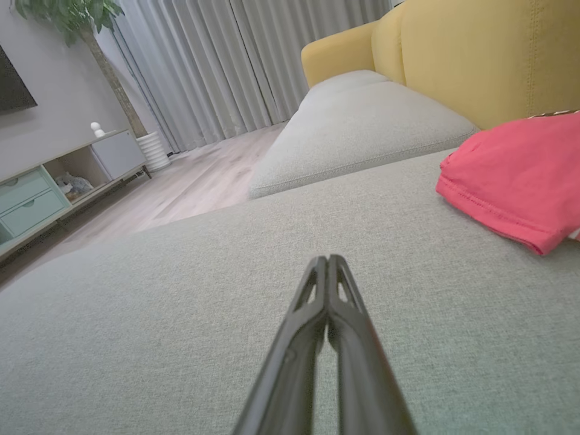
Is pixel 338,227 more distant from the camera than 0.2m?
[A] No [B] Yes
[B]
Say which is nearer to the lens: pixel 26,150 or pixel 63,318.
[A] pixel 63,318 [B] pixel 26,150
[A]
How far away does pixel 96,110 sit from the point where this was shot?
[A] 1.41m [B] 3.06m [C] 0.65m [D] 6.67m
[B]
